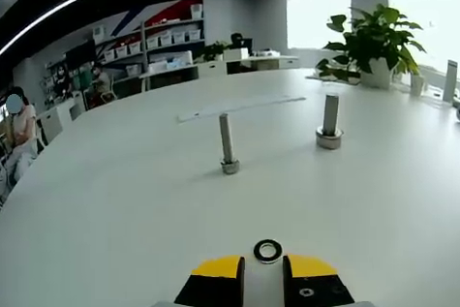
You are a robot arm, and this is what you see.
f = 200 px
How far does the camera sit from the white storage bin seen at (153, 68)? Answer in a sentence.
From where the picture was taken, the white storage bin seen at (153, 68) is about 2788 millimetres away.

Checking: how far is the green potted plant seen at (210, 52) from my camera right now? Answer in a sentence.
Seen from the camera, the green potted plant seen at (210, 52) lies at a depth of 3057 millimetres.

